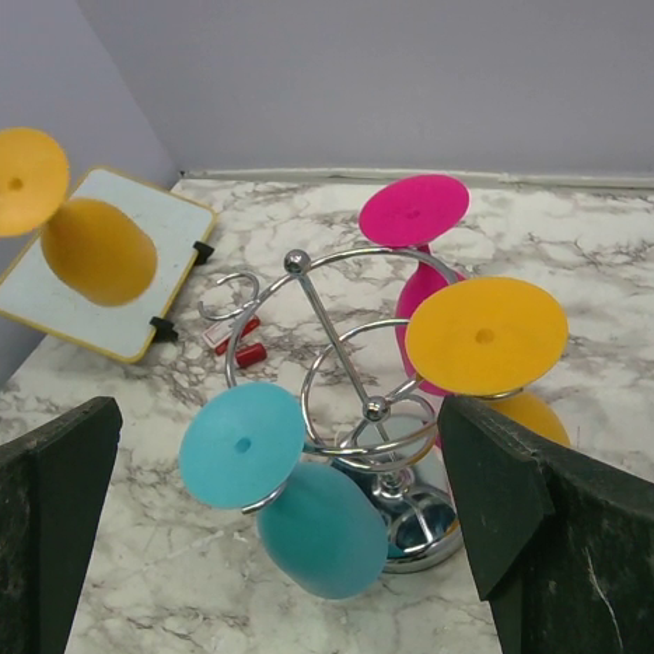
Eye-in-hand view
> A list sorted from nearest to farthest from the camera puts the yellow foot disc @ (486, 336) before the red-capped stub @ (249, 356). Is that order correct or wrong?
correct
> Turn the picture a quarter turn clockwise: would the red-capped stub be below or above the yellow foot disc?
above
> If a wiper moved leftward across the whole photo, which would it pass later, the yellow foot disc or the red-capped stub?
the red-capped stub
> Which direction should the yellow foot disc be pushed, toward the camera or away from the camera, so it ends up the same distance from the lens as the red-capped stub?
away from the camera
